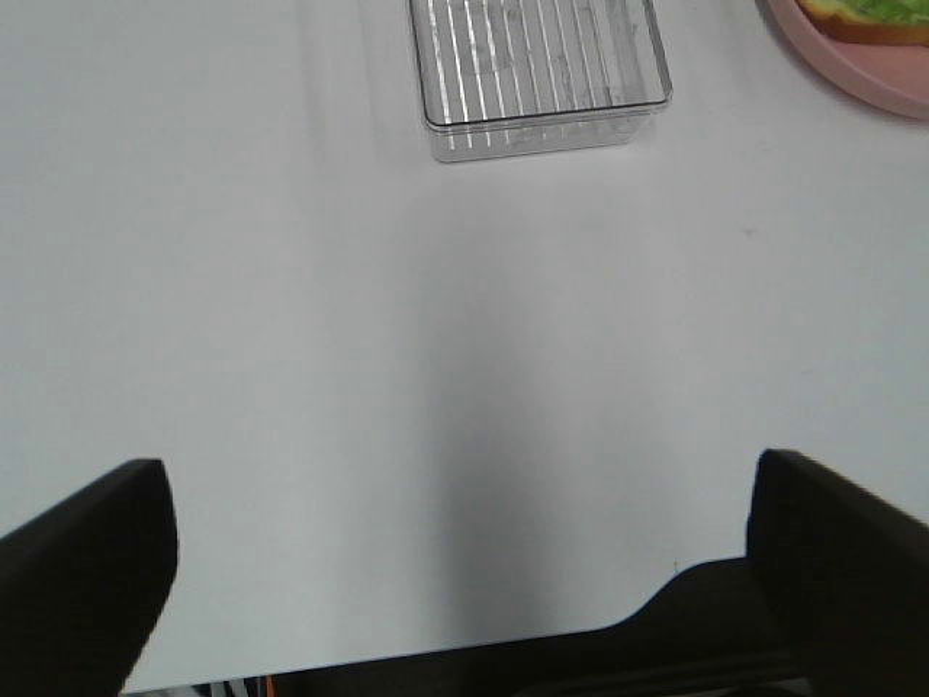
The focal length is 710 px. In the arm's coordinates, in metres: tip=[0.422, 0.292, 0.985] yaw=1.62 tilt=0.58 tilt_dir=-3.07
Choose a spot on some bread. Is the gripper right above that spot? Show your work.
Bread: at (852, 25)
Where the gripper would land: (455, 485)
Offset right in the image ≈ 0.226 m
Offset up in the image ≈ 0.263 m
Image right, in the arm's axes = (cos(yaw), sin(yaw)) = (cos(1.62), sin(1.62)) = (-0.049, 0.999)
Image up, in the arm's axes = (-sin(yaw), cos(yaw)) = (-0.999, -0.049)
Move = offset right × image right + offset up × image up = 0.226 × (-0.049, 0.999) + 0.263 × (-0.999, -0.049) = (-0.274, 0.213) m
New position = tip + move = (0.422, 0.292) + (-0.274, 0.213) = (0.148, 0.505) m
Distance to move = √((-0.274)² + 0.213²) = 0.347 m
Lined up (within 0.02 m)? 0.347 ≥ 0.02, so no
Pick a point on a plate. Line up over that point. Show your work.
Plate: at (889, 76)
Where the gripper would land: (455, 485)
Offset right in the image ≈ 0.253 m
Offset up in the image ≈ 0.239 m
Image right, in the arm's axes = (cos(yaw), sin(yaw)) = (cos(1.62), sin(1.62)) = (-0.049, 0.999)
Image up, in the arm's axes = (-sin(yaw), cos(yaw)) = (-0.999, -0.049)
Move = offset right × image right + offset up × image up = 0.253 × (-0.049, 0.999) + 0.239 × (-0.999, -0.049) = (-0.251, 0.241) m
New position = tip + move = (0.422, 0.292) + (-0.251, 0.241) = (0.171, 0.533) m
Distance to move = √((-0.251)² + 0.241²) = 0.348 m
Lined up to begin with (within 0.02 m)? 0.348 ≥ 0.02, so no
